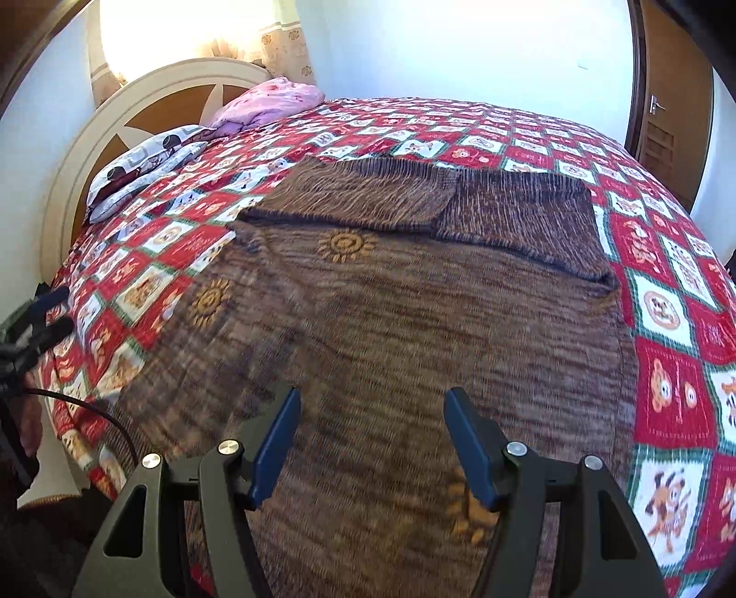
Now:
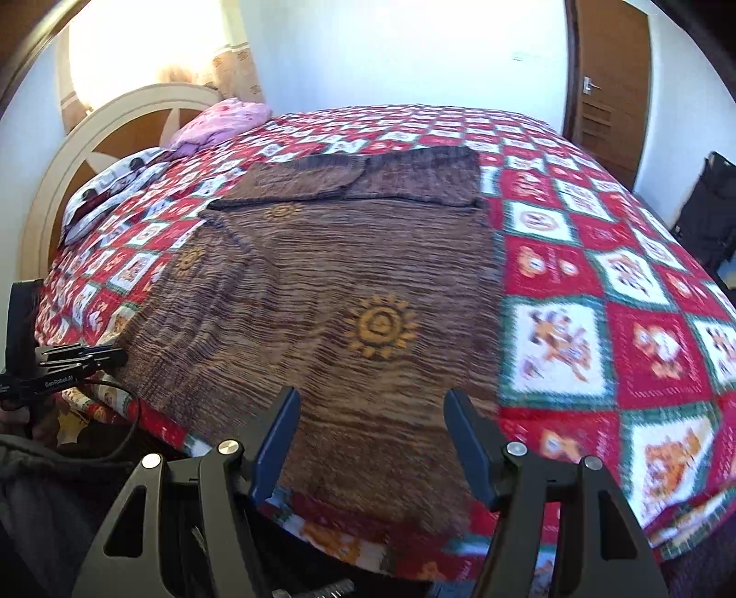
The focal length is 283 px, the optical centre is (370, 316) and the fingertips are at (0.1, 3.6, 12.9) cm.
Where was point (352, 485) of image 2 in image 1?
out of view
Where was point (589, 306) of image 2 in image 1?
[703, 462]
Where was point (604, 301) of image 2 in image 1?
[714, 453]
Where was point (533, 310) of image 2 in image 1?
[657, 471]
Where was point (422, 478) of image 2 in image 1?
out of view
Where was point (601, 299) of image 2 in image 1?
[713, 452]
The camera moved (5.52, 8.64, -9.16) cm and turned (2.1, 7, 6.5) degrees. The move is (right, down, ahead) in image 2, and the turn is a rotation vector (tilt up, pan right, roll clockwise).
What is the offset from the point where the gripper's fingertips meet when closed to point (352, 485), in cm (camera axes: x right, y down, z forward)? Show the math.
Match in image 1: out of view, so can't triangulate
Depth ≈ 12.9 cm
Right of the camera ≈ -0.9 cm
Down from the camera ≈ 8.9 cm
Offset = (right, down, depth) − fingertips = (-0.9, 8.9, 12.9) − (0.1, 3.6, 12.9) = (-1.0, 5.3, 0.0) cm
Would closing now pinch that exact spot? no
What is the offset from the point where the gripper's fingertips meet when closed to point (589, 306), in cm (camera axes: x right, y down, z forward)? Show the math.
Match in image 1: (703, 462)
Lens distortion: too large to triangulate
Depth ≈ 18.2 cm
Right of the camera ≈ 18.2 cm
Down from the camera ≈ -0.8 cm
Offset = (right, down, depth) − fingertips = (18.2, -0.8, 18.2) − (0.1, 3.6, 12.9) = (18.1, -4.4, 5.3) cm
Would closing now pinch that exact spot? no
